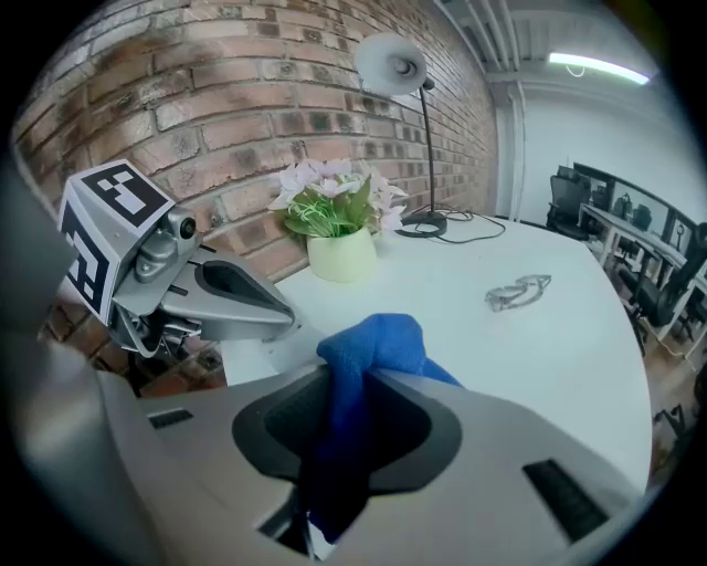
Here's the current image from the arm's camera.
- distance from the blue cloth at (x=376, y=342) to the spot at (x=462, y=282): 199 mm.
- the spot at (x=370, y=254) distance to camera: 280 mm.
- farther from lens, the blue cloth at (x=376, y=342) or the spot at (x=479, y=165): The spot at (x=479, y=165).
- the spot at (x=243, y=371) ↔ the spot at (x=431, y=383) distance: 195 mm.
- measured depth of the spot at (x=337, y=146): 304 mm.
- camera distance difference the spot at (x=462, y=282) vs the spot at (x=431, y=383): 153 mm.
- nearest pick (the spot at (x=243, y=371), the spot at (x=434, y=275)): The spot at (x=243, y=371).
